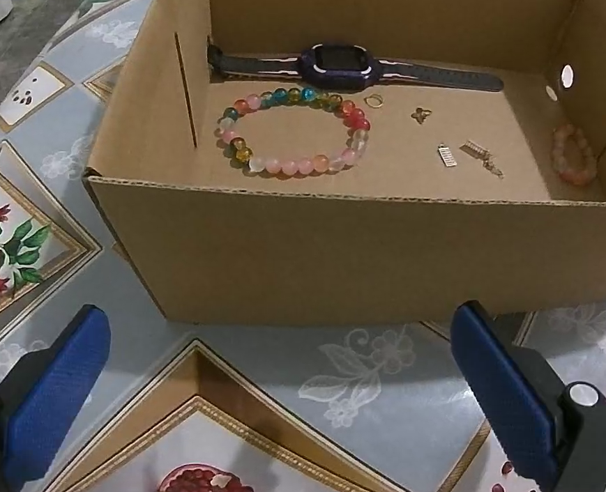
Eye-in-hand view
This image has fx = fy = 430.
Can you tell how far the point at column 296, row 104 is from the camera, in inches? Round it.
Around 11 inches.
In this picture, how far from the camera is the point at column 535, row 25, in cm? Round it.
Around 28 centimetres.
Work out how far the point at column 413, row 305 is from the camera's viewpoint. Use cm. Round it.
Around 19 centimetres.
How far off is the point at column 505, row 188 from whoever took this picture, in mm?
Around 254 millimetres.
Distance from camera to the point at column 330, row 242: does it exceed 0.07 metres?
Yes.
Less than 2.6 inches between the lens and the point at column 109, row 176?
No.
